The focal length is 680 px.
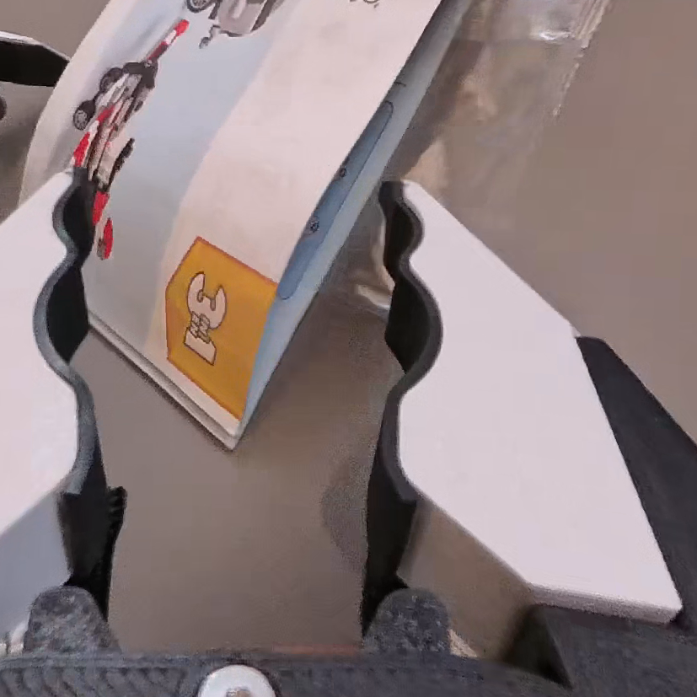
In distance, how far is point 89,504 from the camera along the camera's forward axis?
0.075 metres

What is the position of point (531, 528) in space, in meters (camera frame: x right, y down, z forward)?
(0.017, 0.017, 0.076)

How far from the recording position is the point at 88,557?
0.079 metres

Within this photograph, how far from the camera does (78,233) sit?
12.0 cm

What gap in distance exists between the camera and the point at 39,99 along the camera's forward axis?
0.800ft

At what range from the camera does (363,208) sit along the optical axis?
16.7 cm

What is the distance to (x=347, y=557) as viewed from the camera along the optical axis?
156mm

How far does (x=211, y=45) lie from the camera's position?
18.2 cm

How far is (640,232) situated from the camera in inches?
5.43

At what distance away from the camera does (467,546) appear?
0.240 ft
